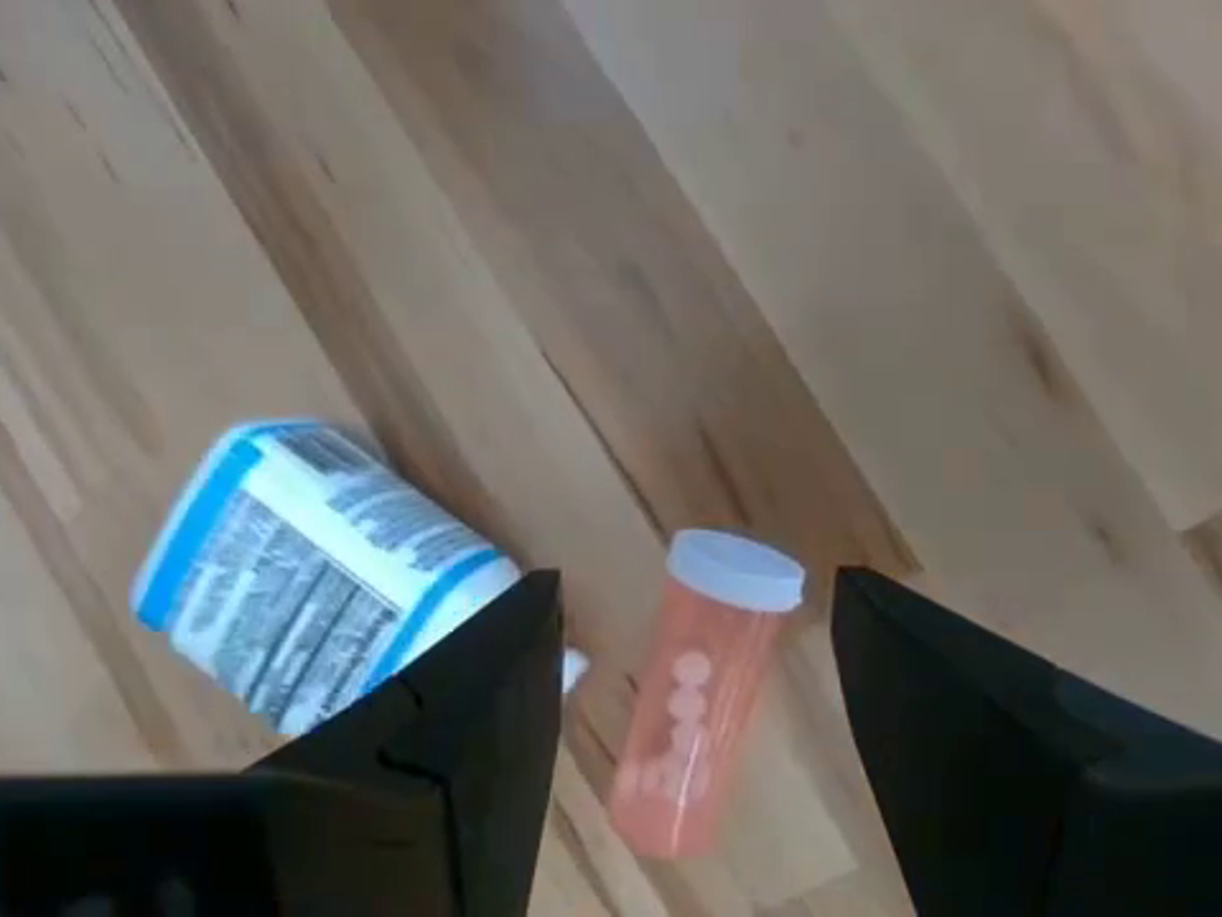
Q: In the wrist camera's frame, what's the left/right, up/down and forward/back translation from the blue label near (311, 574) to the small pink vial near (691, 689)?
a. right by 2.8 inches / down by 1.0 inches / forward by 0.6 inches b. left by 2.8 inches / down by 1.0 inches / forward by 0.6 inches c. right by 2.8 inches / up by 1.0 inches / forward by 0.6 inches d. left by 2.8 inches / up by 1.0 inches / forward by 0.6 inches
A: a. right by 2.8 inches / down by 1.0 inches / forward by 0.6 inches
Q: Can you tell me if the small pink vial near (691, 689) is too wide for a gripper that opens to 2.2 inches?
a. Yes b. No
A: b. No
